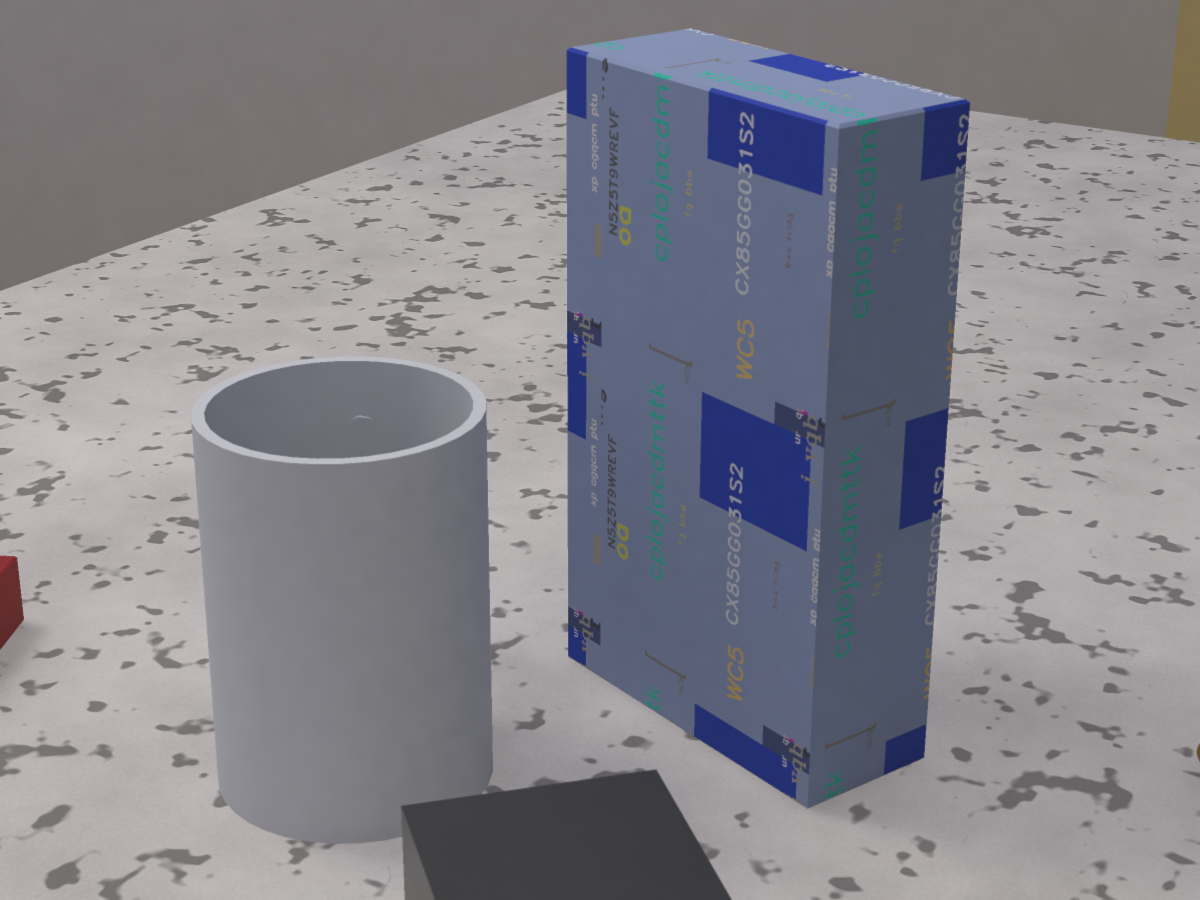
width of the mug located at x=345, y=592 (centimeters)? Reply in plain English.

About 6.5 cm, judging by the image.

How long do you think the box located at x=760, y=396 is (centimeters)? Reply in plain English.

About 17.2 cm, I think.

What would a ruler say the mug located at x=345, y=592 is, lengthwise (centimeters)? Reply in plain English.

11.6 cm.

